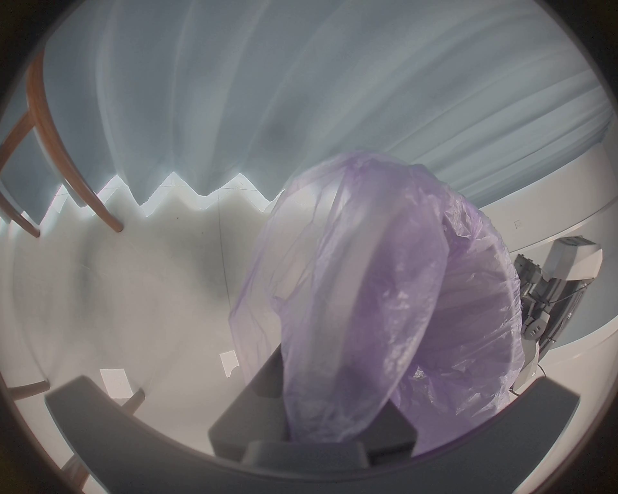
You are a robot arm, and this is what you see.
- I want the one farther from the camera, pixel (226, 322) or pixel (234, 213).
a: pixel (234, 213)
b: pixel (226, 322)
- a: pixel (234, 213)
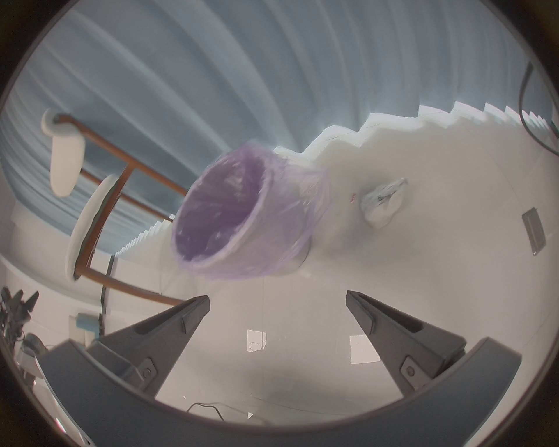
- I want the one farther from the camera, pixel (169, 186) or pixel (380, 283).
a: pixel (169, 186)
b: pixel (380, 283)
- a: pixel (169, 186)
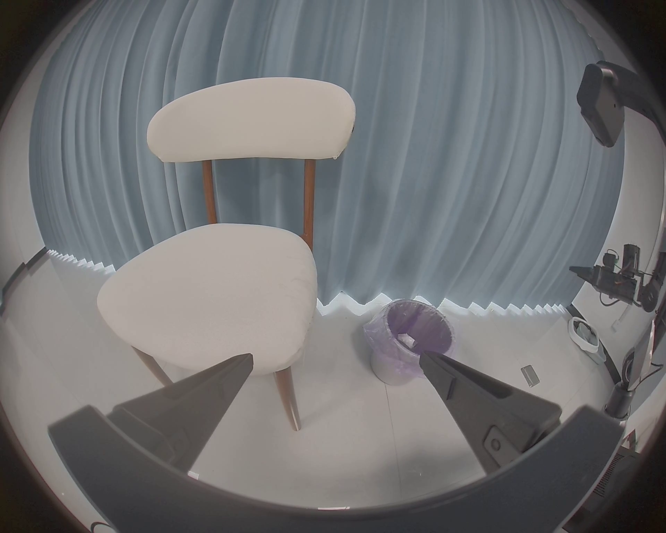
- I want the one farther from the camera, pixel (213, 187) or pixel (354, 214).
a: pixel (213, 187)
b: pixel (354, 214)
- b: pixel (354, 214)
